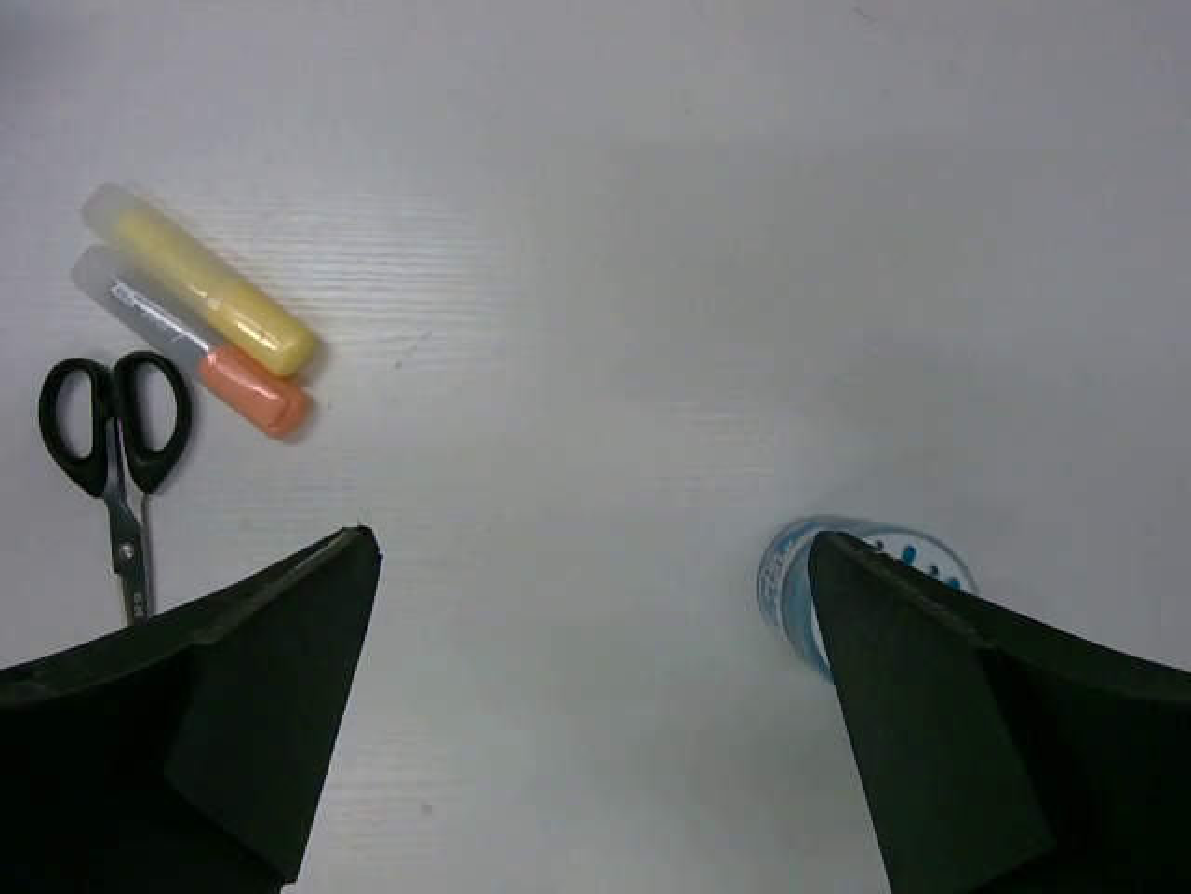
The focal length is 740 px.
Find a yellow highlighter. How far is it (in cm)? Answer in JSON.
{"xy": [121, 218], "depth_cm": 31.8}
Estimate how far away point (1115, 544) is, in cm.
32.7
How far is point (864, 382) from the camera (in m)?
0.33
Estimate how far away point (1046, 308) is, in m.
0.33
